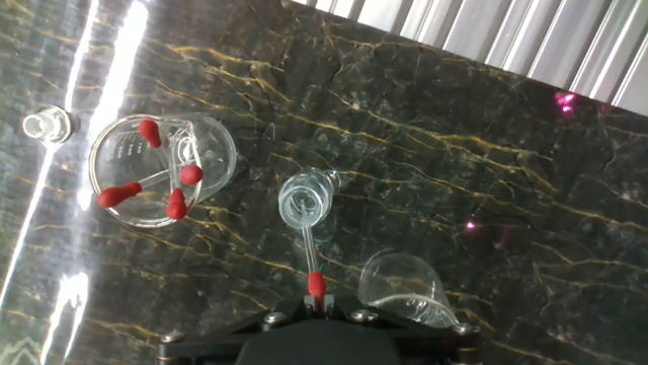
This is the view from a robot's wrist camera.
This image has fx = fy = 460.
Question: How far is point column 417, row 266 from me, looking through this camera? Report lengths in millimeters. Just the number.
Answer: 443

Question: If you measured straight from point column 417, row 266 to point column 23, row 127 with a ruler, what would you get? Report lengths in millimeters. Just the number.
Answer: 395

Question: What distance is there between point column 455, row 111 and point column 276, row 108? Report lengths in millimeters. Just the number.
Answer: 164

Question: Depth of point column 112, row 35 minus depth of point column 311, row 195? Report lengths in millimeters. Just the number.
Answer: 61

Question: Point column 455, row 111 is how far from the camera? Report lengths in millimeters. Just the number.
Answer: 416

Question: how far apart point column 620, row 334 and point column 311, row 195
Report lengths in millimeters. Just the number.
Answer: 329

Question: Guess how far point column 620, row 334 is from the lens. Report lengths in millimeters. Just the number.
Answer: 437

